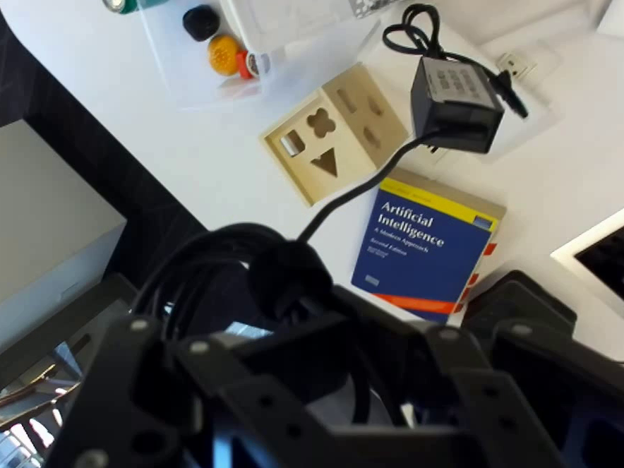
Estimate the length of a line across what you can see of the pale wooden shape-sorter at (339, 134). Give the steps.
Real size ≈ 18.3 cm
Edge pixels: (286, 172), (387, 101)
Apparent size = √((387 − 286)² + (172 − 101)²) = 123 px
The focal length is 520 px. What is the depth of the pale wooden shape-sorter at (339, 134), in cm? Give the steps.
Distance from the camera = focal length × real size / apparent size = 520 × 18.3 / 123 = 77.4 cm
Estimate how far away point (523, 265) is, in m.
0.81
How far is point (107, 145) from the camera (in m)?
2.34
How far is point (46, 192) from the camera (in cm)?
230.4
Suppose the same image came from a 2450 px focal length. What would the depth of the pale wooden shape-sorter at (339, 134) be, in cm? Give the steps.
Distance from the camera = focal length × real size / apparent size = 2450 × 18.3 / 123 = 364.5 cm
